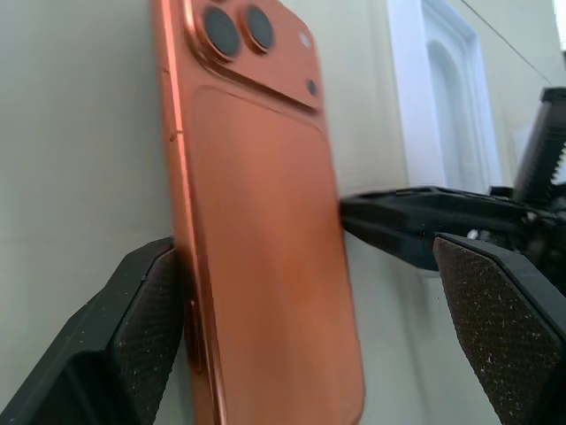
> Checking: how far is pixel (240,112) from pixel (187,165)?
[A] 1.6 cm [B] 0.6 cm [C] 1.0 cm [D] 2.8 cm
D
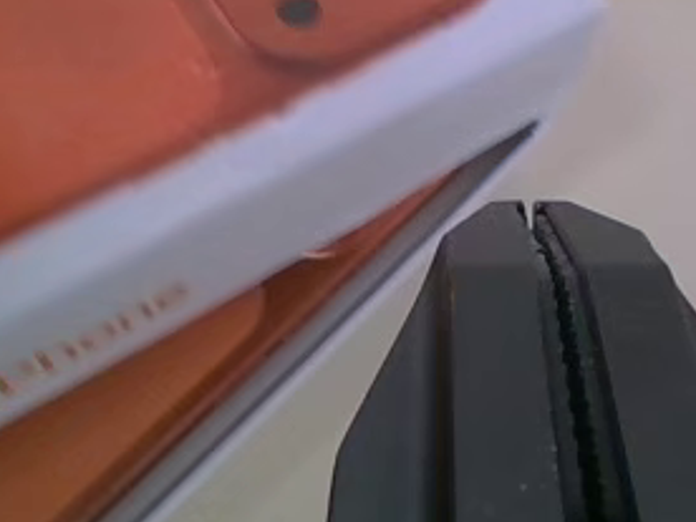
> Checking: how far is pixel (341,477) from pixel (64,477)?
[A] 20.2 cm [B] 90.9 cm [C] 42.9 cm [D] 9.5 cm
D
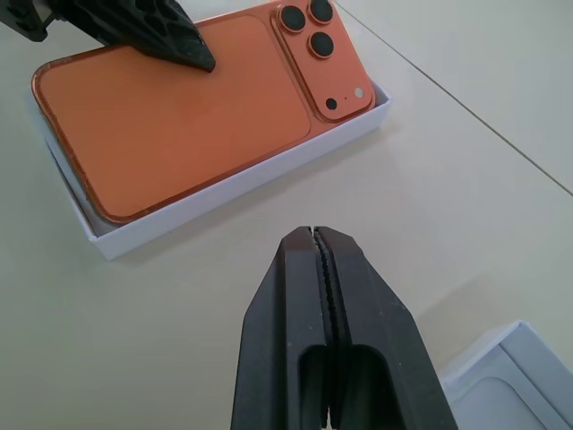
> Checking: how far is pixel (495,331) from pixel (367,173)?
[A] 21.4 cm [B] 10.2 cm [C] 2.3 cm [D] 4.9 cm
B
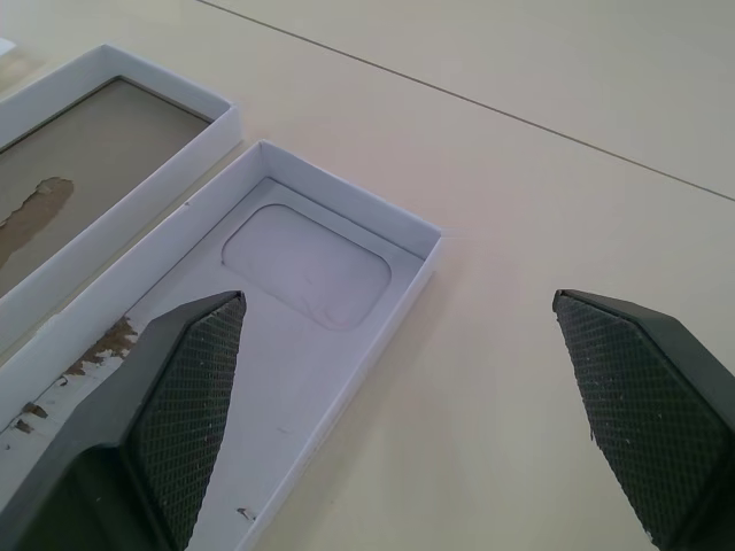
> Checking: how far is pixel (80,421) from pixel (407,71)?
[A] 54.8 cm [B] 28.6 cm
B
